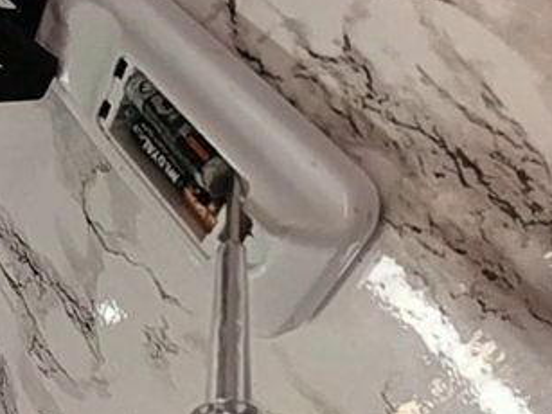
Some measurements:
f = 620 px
I wonder if the point at x=277, y=249 is further away from the camera than the point at x=97, y=242.
no
Give me the range from the camera to the point at x=11, y=366.
0.270 m
How far from the camera would you say the point at x=141, y=130 is?
0.158 m
How far apart are the point at x=277, y=249 and the point at x=542, y=411 in real space, point to point?
0.068 m
Find the depth of the point at x=220, y=92.
0.143 m
